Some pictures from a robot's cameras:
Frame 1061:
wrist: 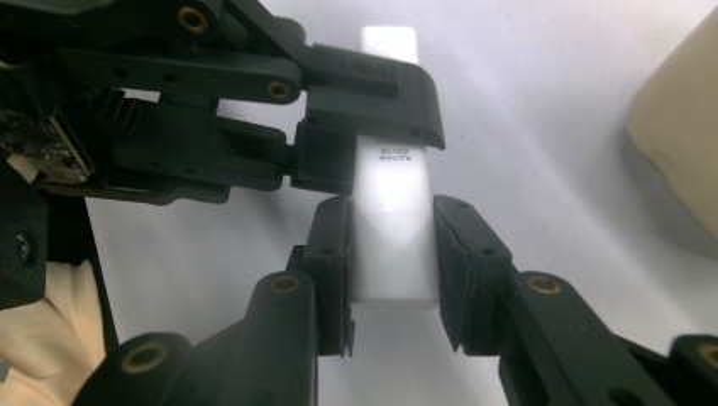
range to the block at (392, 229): 0.09 m
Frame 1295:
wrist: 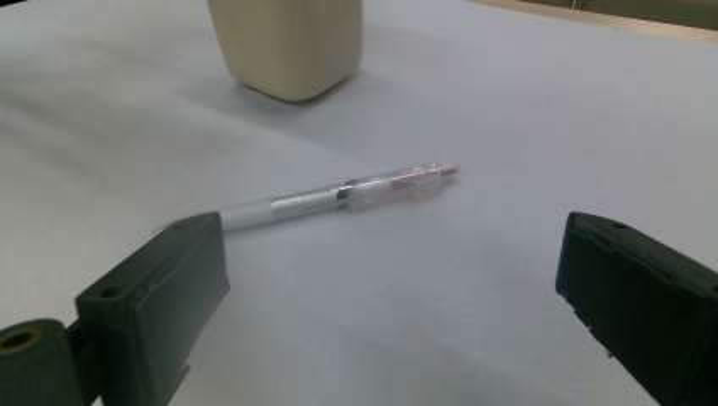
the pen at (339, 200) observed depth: 0.18 m
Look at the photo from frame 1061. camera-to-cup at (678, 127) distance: 0.13 m
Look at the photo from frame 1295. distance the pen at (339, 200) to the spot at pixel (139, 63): 0.24 m
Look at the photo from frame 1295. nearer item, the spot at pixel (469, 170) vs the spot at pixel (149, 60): The spot at pixel (469, 170)
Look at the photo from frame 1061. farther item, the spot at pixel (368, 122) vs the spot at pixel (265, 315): The spot at pixel (368, 122)
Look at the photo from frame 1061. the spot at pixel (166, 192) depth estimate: 0.12 m
